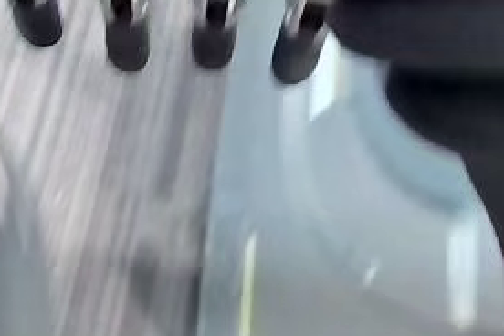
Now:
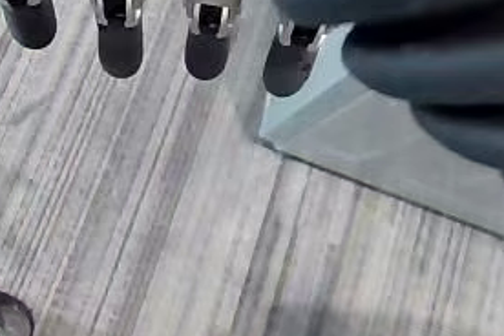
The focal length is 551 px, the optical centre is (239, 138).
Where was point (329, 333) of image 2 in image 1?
out of view
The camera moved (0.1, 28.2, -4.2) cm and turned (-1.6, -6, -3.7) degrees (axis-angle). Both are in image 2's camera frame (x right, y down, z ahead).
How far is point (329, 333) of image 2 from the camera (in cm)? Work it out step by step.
Same point in image 1: out of view, so can't triangulate
Depth ≈ 57.6 cm
